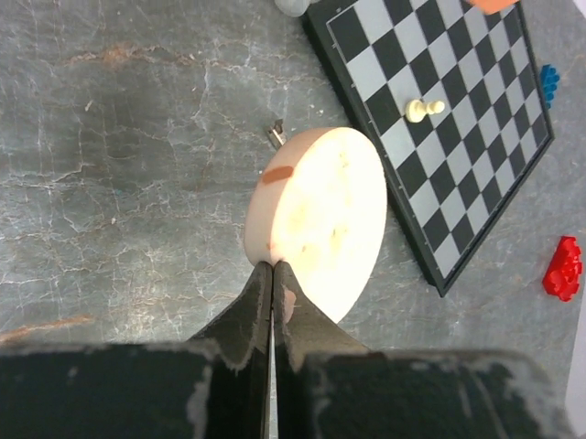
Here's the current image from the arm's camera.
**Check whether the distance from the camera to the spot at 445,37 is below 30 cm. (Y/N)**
N.

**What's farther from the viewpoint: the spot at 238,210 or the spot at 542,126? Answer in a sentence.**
Seen from the camera, of the spot at 238,210 and the spot at 542,126 the further one is the spot at 542,126.

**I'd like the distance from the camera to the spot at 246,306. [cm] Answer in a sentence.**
The depth of the spot at 246,306 is 10 cm.

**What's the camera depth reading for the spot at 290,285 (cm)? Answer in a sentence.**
The depth at the spot at 290,285 is 11 cm.

